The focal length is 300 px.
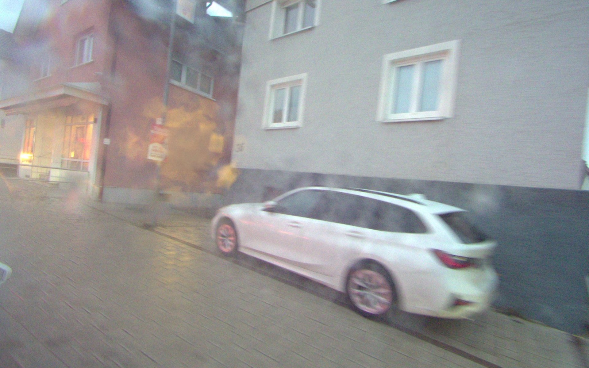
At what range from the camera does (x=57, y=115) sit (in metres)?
12.0

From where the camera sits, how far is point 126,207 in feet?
37.5

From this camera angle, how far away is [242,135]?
8746 millimetres

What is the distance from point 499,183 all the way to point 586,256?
1.34m

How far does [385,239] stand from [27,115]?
1941cm

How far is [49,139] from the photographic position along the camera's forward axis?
13852 mm

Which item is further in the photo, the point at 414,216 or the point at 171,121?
the point at 171,121

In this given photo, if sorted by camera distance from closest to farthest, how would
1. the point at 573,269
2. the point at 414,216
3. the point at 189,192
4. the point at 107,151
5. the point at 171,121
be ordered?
the point at 414,216 < the point at 573,269 < the point at 107,151 < the point at 171,121 < the point at 189,192

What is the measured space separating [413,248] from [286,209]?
191cm

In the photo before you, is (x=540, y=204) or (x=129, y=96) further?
(x=129, y=96)

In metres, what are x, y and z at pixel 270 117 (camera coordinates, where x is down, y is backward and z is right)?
(-1.94, -8.16, -0.68)

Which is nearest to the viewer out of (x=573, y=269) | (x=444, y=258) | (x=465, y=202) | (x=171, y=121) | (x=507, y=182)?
(x=444, y=258)

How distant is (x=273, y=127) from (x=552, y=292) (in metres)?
6.42

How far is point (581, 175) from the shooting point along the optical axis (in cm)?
404

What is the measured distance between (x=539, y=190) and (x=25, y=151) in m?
20.5

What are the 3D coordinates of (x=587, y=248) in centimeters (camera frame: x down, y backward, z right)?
(70, -393, 378)

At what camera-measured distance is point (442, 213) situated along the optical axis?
3.40 metres

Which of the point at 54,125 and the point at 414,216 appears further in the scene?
the point at 54,125

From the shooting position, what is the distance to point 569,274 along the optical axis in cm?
402

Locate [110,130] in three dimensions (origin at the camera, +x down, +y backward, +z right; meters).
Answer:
(-2.15, -10.91, -6.68)

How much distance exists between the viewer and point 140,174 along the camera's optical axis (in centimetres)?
1193

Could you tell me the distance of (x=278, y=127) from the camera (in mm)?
7940

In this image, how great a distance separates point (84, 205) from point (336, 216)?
8.92m
